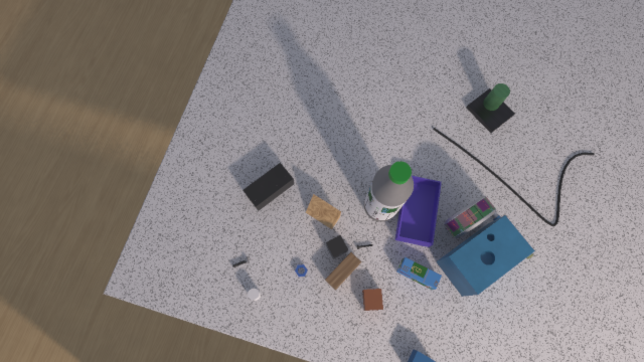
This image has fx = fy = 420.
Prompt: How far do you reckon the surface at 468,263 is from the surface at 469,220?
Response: 0.069 meters.

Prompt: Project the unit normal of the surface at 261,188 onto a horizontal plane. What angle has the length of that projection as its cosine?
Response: 90 deg.

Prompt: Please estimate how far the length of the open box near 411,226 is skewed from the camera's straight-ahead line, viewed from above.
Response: 10 deg.

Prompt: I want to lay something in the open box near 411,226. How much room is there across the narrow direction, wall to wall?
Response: 0.056 meters.

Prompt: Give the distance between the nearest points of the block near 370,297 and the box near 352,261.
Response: 0.033 meters.

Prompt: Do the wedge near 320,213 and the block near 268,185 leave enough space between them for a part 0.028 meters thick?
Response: Yes.

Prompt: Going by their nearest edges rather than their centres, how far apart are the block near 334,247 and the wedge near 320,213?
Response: 0.019 meters.

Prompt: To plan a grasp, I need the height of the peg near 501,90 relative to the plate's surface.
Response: 0.051 meters.

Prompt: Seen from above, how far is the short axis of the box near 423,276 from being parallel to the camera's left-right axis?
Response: 64 deg.

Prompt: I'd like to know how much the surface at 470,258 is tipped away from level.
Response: 0 deg.

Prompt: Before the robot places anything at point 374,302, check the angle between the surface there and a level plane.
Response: 0 deg.

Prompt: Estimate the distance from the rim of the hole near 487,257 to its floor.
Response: 0.011 meters.

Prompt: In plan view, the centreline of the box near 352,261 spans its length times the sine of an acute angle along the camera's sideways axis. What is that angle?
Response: 43 deg.

